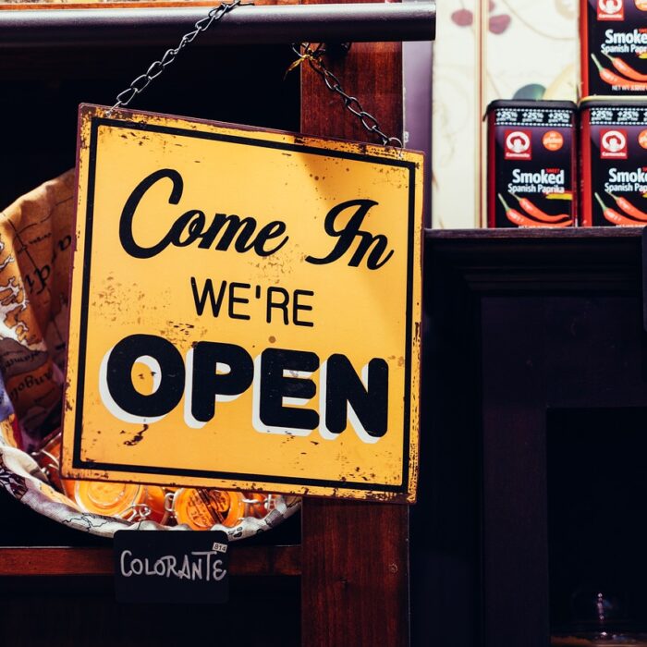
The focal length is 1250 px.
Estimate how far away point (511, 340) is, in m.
1.063
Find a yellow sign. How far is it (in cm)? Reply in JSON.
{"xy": [243, 311], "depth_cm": 94.6}
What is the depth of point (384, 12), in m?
0.968
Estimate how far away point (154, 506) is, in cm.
104.3
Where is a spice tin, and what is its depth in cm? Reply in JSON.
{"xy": [531, 164], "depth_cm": 108.9}
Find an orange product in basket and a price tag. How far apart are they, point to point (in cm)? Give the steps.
Orange product in basket: at (107, 497), depth ≈ 105.5 cm
Price tag: at (171, 567), depth ≈ 96.5 cm
Offset in the image plane ≈ 7.6 cm
Depth offset = 105.5 − 96.5 = 9.0 cm
Straight-line distance = √(offset in the image plane² + depth offset²) = √(7.6² + 9.0²) = 11.8 cm
